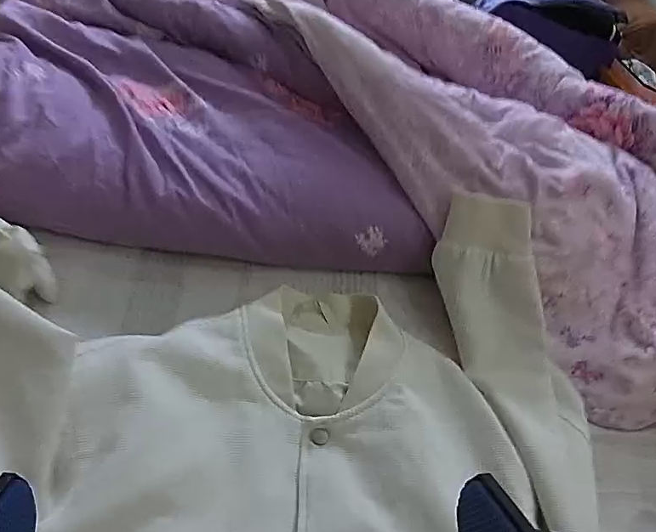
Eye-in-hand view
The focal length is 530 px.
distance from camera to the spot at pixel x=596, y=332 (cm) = 55
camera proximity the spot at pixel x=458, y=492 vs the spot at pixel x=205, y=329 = spot at pixel x=458, y=492
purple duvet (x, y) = x=159, y=120
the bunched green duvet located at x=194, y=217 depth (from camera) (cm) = bunched green duvet not visible
